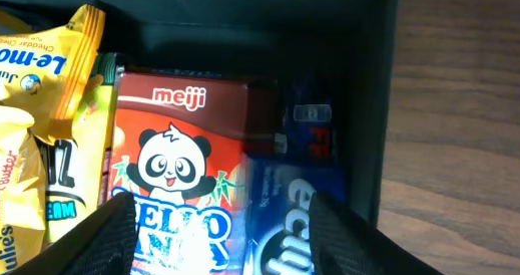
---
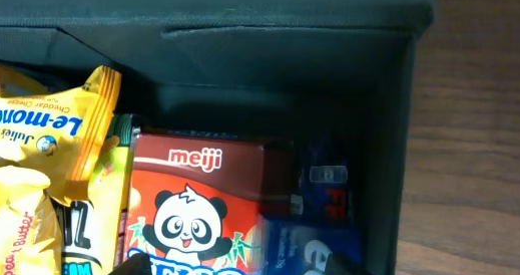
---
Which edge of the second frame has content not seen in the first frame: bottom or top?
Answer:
Top
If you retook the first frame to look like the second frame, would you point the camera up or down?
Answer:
Up
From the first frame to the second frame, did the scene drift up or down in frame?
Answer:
Down
